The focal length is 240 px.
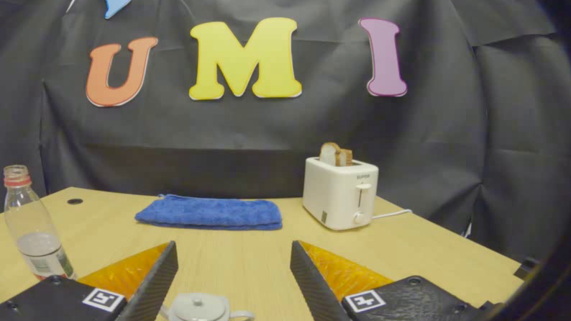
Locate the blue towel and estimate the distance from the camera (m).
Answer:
(208, 212), 0.545 m

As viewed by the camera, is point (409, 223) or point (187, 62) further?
point (187, 62)

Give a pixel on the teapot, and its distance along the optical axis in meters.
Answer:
(204, 314), 0.170 meters

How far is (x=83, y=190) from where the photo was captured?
64.8 centimetres

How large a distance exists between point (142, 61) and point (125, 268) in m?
0.855

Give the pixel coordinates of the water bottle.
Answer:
[36, 232]

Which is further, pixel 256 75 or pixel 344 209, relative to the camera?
pixel 256 75

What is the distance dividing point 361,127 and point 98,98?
3.047 ft

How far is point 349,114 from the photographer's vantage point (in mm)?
717

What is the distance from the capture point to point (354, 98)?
2.318 feet

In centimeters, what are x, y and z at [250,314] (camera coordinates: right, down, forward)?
(-2.6, 18.8, 20.2)

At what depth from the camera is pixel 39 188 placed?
57.4cm

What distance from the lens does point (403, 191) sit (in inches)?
30.10

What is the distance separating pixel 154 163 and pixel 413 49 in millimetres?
1011

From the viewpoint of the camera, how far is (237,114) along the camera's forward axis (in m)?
0.708

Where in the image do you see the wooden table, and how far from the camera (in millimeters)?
(236, 252), 417 millimeters

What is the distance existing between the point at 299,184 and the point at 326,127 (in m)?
0.220

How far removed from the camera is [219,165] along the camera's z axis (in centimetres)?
72.6

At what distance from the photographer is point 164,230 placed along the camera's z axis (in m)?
0.464

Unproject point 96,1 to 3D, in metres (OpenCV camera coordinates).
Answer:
(-0.780, -0.839, 0.570)
